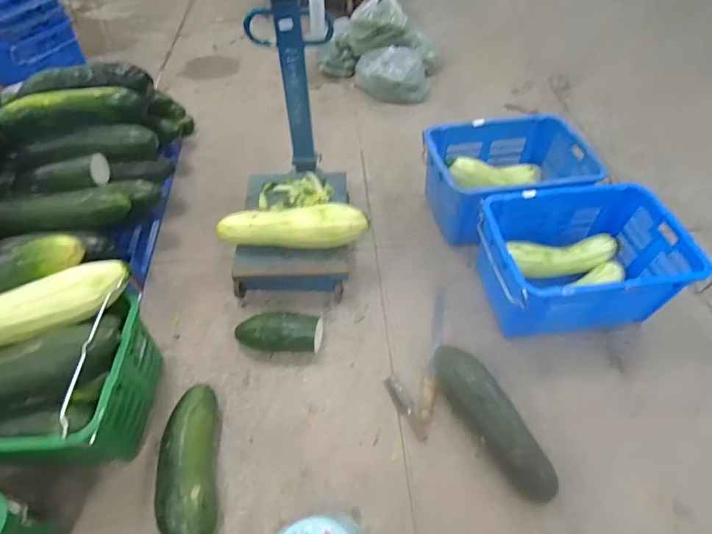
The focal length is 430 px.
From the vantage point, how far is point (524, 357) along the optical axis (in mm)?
1554

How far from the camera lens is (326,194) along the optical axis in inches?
74.26

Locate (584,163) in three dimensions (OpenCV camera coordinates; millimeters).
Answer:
(945, -428, 1783)

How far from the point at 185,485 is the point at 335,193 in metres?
1.247

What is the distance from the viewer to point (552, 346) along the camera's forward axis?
156.1 centimetres

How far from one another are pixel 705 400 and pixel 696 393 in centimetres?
3.0

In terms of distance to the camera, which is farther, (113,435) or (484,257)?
(484,257)

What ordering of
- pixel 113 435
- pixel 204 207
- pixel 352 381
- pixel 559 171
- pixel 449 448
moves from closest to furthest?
pixel 113 435 < pixel 449 448 < pixel 352 381 < pixel 559 171 < pixel 204 207

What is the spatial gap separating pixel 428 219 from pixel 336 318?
649 millimetres

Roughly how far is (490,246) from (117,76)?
1818 mm

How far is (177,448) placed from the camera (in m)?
1.292

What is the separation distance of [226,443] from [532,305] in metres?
1.084

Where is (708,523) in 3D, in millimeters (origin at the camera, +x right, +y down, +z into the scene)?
(1012, 735, 1235)

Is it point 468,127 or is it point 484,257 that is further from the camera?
point 468,127

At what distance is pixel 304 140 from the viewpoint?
198.8cm

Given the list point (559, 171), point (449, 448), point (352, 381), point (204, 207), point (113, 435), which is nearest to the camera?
point (113, 435)

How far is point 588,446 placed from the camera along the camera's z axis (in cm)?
140.8

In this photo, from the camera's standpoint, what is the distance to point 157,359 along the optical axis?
154.7 centimetres

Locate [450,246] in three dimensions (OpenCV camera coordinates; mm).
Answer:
(401, -89, 1828)

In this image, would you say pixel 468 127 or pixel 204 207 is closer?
pixel 468 127

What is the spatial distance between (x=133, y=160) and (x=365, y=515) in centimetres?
176.0

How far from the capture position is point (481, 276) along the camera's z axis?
1677 millimetres

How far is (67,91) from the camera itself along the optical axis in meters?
1.805
